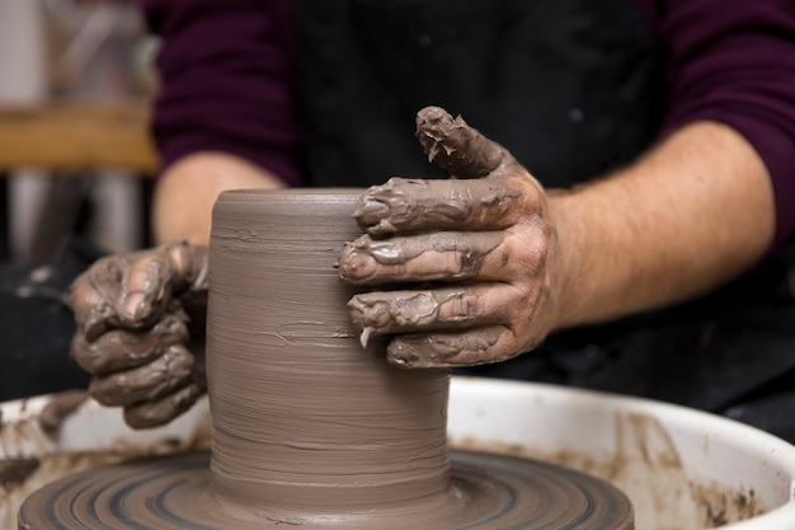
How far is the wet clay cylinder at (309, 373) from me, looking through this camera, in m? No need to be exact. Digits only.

0.83

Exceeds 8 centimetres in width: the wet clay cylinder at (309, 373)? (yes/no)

yes

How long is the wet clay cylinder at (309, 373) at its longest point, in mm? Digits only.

170

